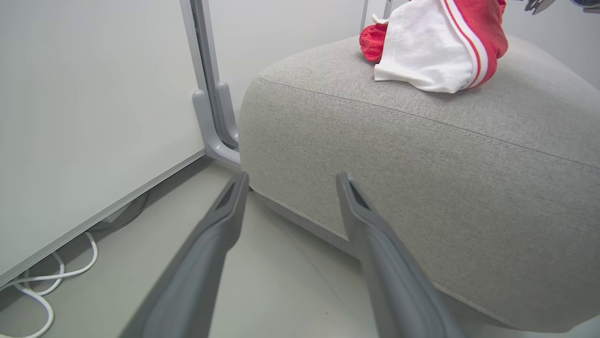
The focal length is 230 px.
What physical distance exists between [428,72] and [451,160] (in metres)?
0.105

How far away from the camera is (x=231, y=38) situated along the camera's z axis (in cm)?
59.7

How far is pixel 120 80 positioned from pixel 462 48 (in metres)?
0.537

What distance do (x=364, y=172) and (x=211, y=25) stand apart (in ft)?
1.679

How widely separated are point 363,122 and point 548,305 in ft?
0.946

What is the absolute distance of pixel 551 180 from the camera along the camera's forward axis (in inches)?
7.81

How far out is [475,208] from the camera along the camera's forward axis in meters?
0.233

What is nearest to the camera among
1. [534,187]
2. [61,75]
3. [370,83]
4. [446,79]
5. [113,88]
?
[534,187]

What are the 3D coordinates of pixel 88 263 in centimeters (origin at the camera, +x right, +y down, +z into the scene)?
(-43.3, 20.8, 44.3)

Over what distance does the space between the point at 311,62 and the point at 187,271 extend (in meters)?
0.359

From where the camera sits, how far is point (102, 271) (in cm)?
43.4

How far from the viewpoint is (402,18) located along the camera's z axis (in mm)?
278

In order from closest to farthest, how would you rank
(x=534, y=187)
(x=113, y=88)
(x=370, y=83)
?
(x=534, y=187)
(x=370, y=83)
(x=113, y=88)

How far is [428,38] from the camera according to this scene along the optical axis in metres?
0.262

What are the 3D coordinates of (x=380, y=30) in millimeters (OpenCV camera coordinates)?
(112, -184, 316)

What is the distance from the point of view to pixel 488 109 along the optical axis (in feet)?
0.775

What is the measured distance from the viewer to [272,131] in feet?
1.166

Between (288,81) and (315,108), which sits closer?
(315,108)

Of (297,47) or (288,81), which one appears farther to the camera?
(297,47)

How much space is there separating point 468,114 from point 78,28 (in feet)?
1.829

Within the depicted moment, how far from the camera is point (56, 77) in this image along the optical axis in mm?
333

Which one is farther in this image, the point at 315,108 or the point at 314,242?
the point at 314,242

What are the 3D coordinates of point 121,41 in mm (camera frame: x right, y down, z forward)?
(-319, -214, 392)
